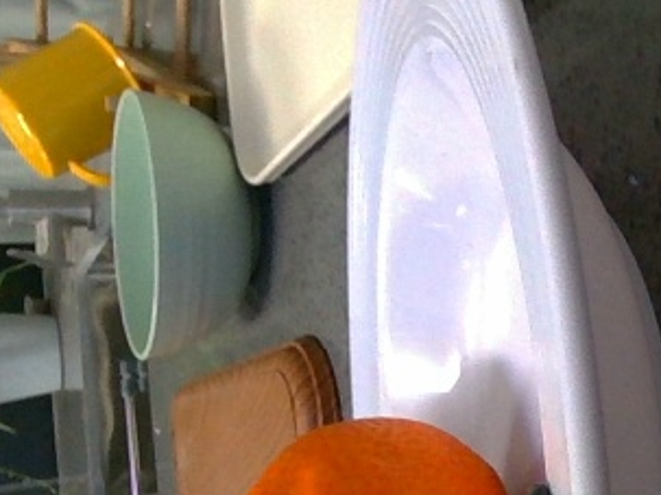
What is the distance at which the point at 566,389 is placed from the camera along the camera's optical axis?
7.6cm

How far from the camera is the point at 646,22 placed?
18.1 cm

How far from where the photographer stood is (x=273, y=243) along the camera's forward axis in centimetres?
44.5

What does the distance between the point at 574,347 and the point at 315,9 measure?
312mm

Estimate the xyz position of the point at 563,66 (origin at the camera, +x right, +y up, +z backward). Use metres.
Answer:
(0.056, 0.044, -0.207)

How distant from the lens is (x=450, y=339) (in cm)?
21.8

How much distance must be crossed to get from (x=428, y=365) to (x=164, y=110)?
26.0 cm

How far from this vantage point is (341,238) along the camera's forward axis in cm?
36.0

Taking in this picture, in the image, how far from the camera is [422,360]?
23.1 centimetres

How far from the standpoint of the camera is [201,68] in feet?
1.825

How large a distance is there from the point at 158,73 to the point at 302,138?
213 mm

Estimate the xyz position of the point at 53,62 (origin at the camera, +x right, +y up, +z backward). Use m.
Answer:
(-0.158, 0.106, -0.544)

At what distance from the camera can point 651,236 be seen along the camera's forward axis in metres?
0.181

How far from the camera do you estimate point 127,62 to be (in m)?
0.548

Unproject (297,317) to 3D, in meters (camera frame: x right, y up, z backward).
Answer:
(-0.015, -0.034, -0.419)
